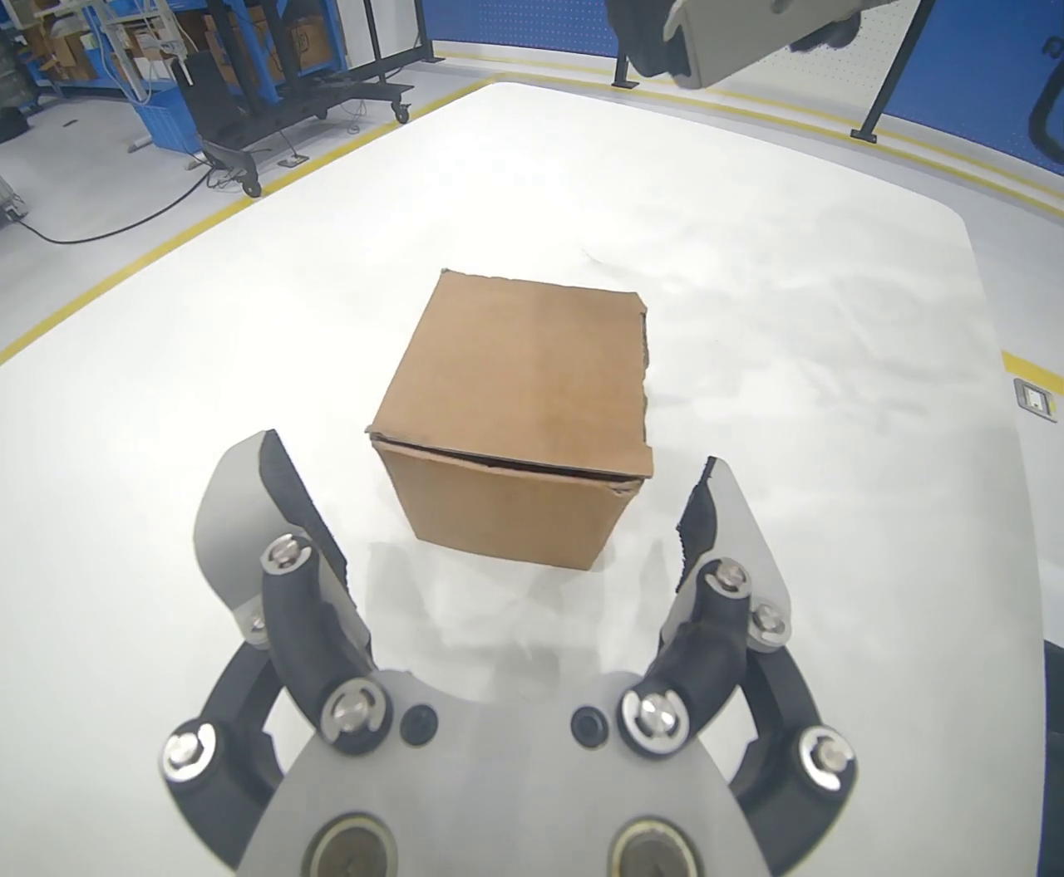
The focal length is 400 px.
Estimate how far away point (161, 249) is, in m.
1.459
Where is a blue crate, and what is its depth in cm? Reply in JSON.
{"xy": [168, 120], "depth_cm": 186.4}
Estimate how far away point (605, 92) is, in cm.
235.7
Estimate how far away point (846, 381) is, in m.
0.236
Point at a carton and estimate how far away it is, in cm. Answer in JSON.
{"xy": [508, 433], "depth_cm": 11.0}
